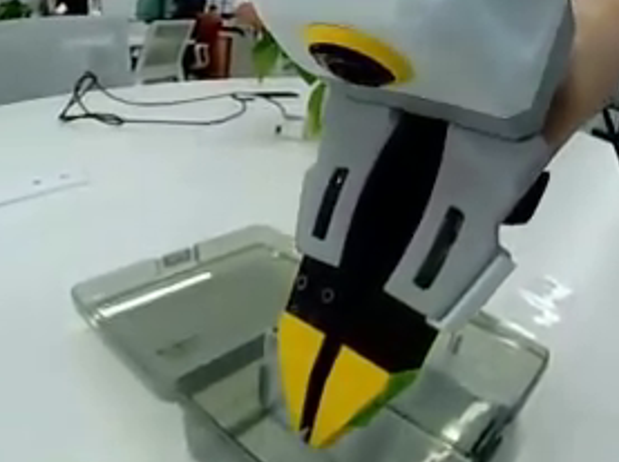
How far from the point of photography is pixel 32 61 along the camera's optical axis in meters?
0.961

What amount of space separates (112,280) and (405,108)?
8.46 inches

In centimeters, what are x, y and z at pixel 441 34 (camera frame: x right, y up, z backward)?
(2.6, 4.1, -8.9)

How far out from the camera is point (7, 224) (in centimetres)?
39.0

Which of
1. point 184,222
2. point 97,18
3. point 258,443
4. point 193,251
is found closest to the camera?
point 258,443

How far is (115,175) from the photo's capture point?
52.9 cm

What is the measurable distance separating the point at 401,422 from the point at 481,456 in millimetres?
71

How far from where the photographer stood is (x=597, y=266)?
45.9cm

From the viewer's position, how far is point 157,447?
0.204m

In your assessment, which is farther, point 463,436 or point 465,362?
point 465,362

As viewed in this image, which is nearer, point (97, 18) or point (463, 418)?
point (463, 418)

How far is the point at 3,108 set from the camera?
2.788ft

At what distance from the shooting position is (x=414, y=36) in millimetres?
89

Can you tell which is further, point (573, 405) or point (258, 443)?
point (573, 405)

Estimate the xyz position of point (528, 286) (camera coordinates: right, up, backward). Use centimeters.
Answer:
(19.8, -4.9, -39.4)

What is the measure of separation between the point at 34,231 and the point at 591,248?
1.998ft

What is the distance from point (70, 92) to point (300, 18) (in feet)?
3.825

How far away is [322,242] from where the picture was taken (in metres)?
0.164

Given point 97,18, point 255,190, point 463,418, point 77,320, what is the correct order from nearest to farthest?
point 463,418, point 77,320, point 255,190, point 97,18

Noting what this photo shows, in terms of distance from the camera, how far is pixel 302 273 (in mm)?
168

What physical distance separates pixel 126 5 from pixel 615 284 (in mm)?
4291

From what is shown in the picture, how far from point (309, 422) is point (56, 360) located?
0.172 metres

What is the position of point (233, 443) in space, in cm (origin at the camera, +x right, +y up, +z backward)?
(-3.0, -7.8, -16.1)
